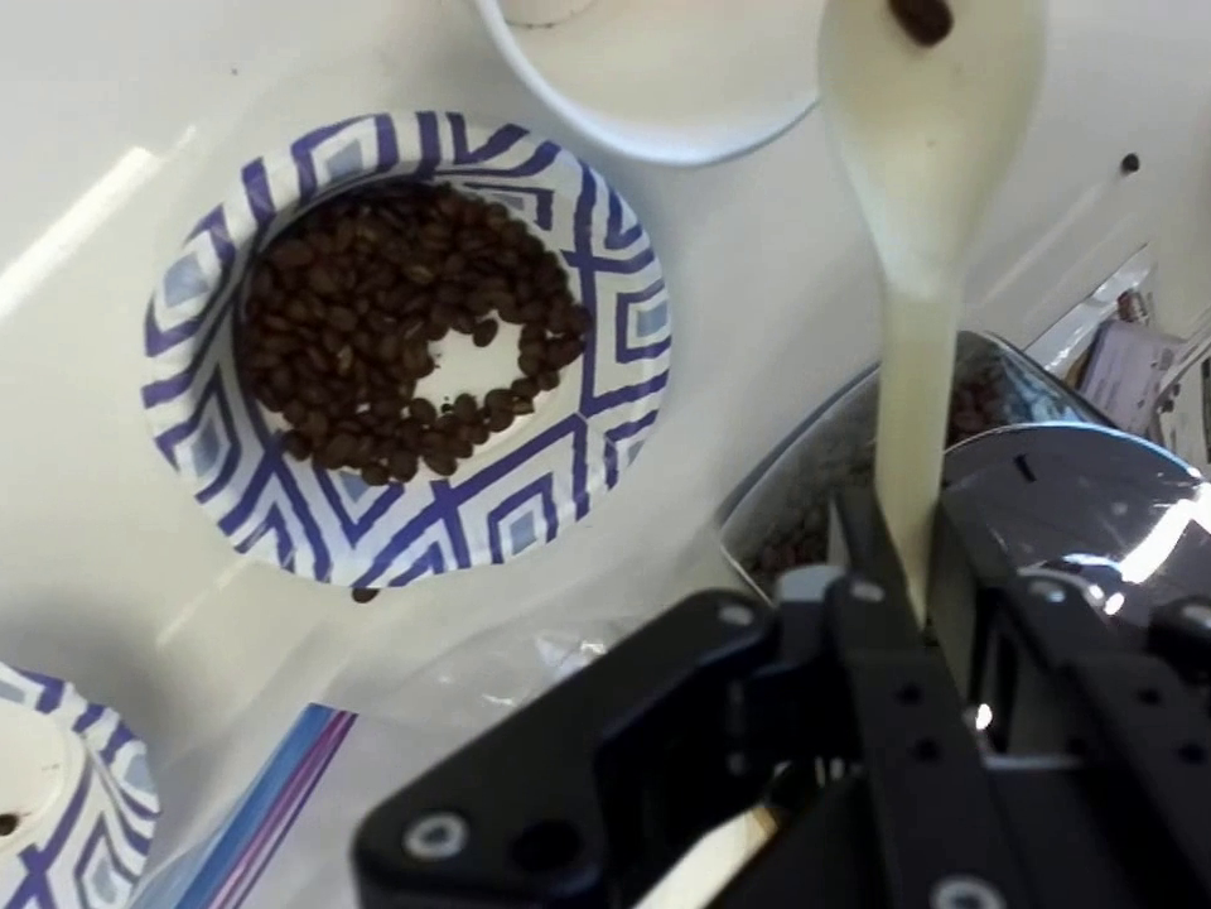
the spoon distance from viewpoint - 14cm
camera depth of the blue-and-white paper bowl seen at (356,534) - 30cm
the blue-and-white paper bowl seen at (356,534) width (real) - 15cm
